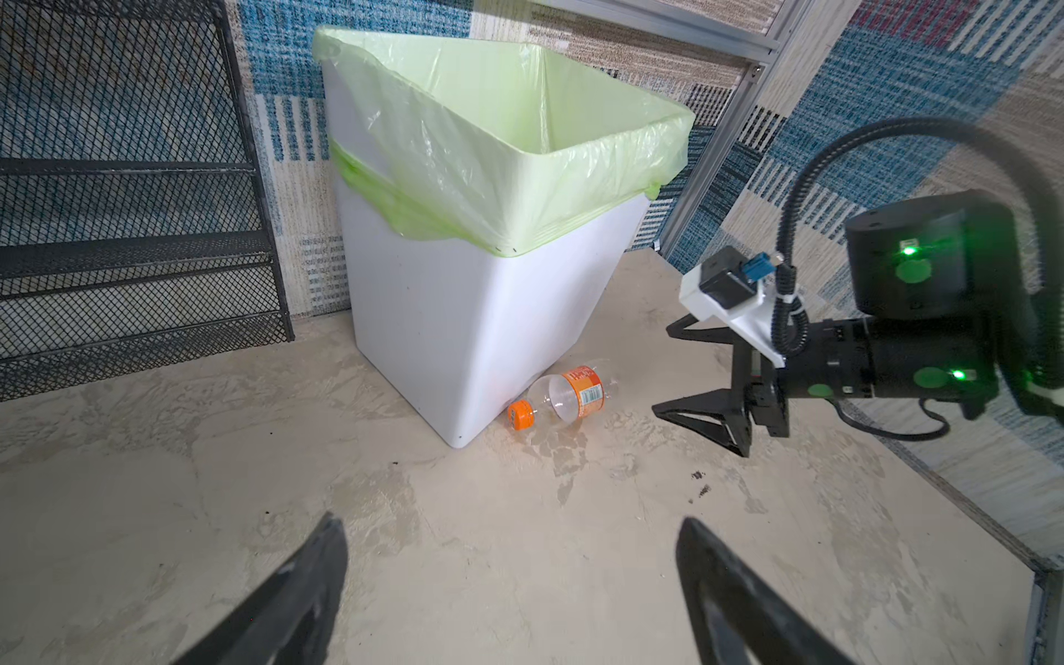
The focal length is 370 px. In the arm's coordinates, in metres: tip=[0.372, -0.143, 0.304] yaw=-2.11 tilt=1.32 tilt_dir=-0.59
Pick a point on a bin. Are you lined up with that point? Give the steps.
Bin: at (493, 201)
Going straight down, the gripper lands: below the image
Offset right in the image ≈ -0.009 m
Offset up in the image ≈ 0.172 m
Image right, in the arm's axes = (cos(yaw), sin(yaw)) = (cos(-2.11), sin(-2.11)) = (-0.513, -0.858)
Image up, in the arm's axes = (-sin(yaw), cos(yaw)) = (0.858, -0.513)
Move = offset right × image right + offset up × image up = -0.009 × (-0.513, -0.858) + 0.172 × (0.858, -0.513) = (0.152, -0.081) m
Goal = tip + move = (0.372, -0.143) + (0.152, -0.081) = (0.524, -0.224) m
Distance to move = √(0.152² + (-0.081)²) = 0.172 m
Lined up (within 0.02 m)? 0.172 ≥ 0.02, so no
